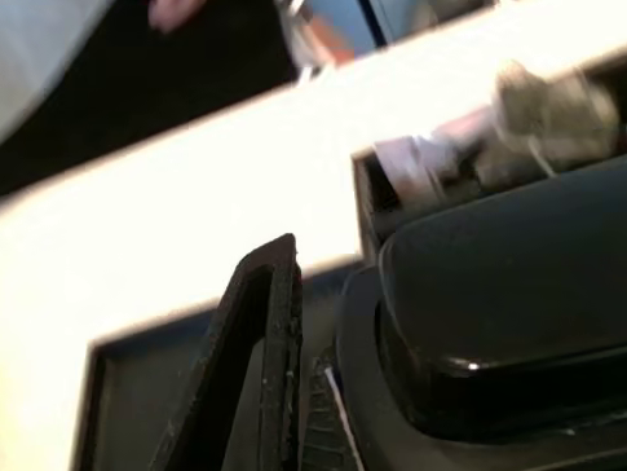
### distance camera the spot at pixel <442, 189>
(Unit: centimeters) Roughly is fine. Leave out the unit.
36

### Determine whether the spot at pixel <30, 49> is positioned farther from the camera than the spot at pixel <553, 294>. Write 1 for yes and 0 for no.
1

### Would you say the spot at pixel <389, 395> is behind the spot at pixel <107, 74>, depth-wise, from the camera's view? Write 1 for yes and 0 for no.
0

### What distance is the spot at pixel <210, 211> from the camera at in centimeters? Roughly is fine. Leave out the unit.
54

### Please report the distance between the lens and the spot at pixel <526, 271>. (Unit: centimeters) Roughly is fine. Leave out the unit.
7

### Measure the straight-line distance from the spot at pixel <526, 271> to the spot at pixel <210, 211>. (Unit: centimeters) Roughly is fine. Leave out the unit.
47

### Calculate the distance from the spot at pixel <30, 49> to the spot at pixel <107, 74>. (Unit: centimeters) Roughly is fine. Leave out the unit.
7

